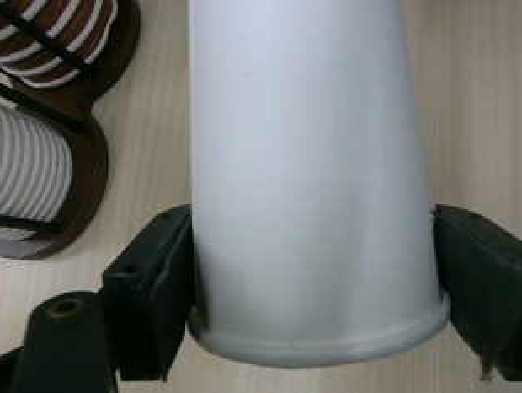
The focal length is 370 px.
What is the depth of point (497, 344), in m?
0.069
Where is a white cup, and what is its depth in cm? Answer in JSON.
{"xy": [319, 296], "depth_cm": 7.0}
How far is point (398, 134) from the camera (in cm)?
7.6
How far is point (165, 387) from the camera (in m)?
0.188
